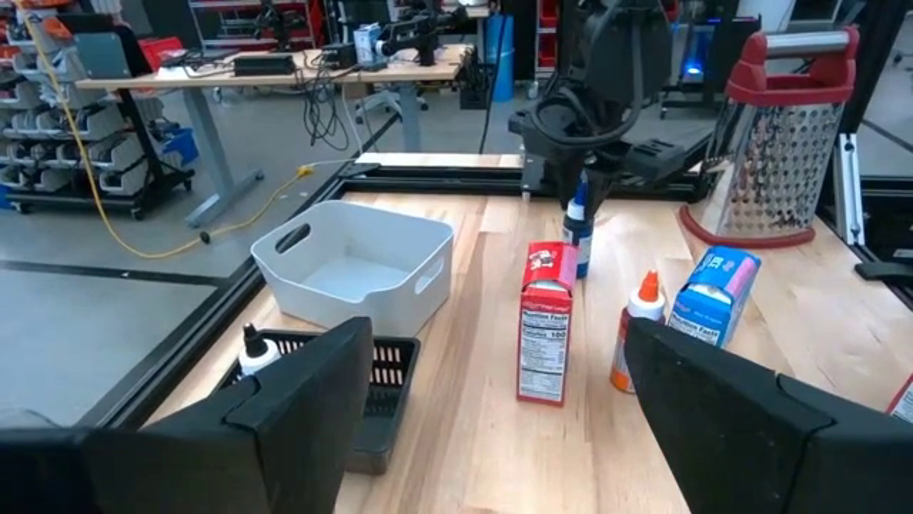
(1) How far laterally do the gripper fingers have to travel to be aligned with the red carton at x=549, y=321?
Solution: Right: 5.6 cm
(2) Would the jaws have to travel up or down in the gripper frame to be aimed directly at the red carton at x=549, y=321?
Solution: Down
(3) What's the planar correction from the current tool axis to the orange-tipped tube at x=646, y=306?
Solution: Right: 13.6 cm / down: 10.2 cm
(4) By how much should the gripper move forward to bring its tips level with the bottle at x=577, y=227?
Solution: Approximately 40.6 cm
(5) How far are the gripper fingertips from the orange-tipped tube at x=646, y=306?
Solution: Approximately 28.8 cm
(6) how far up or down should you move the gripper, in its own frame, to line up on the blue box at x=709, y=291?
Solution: Down: 7.4 cm
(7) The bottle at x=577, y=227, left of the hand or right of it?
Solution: Right
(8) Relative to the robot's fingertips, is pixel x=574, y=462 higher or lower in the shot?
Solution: Lower
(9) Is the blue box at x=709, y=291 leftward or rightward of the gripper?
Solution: Right
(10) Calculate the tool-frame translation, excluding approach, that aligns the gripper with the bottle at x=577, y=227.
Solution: Right: 12.0 cm / down: 8.7 cm
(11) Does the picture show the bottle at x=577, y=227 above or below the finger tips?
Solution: Above
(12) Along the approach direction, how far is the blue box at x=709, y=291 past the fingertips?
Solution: Approximately 19.8 cm
